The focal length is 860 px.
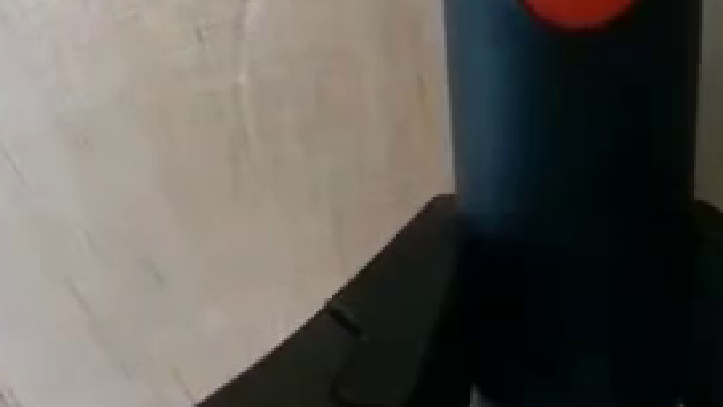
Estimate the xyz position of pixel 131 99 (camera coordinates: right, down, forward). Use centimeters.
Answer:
(-2.8, -1.3, 11.1)

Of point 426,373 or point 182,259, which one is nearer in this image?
point 426,373

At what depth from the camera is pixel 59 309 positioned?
119 millimetres

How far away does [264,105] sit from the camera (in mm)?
109

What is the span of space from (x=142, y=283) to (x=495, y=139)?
53mm

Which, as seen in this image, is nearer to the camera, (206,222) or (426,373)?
(426,373)

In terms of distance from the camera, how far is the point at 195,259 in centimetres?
11.6

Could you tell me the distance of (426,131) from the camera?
0.108 m

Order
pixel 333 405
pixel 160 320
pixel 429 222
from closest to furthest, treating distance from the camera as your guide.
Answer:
pixel 333 405, pixel 429 222, pixel 160 320

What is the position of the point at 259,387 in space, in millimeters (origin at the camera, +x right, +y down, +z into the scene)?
(-7, 13, 66)

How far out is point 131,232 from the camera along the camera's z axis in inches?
4.54

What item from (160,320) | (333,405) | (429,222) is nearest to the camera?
(333,405)

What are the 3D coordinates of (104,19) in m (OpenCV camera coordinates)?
(-0.031, -0.022, 0.108)

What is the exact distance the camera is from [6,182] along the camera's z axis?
0.115 meters

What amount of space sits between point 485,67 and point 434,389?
0.032m

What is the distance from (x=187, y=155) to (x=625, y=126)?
56 millimetres

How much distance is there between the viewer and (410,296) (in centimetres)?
7.9

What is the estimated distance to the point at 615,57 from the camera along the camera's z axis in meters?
0.081

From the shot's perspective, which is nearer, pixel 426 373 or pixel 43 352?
pixel 426 373

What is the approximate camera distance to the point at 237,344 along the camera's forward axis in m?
0.119

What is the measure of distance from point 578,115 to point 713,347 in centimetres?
2.6

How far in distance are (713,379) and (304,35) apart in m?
0.061
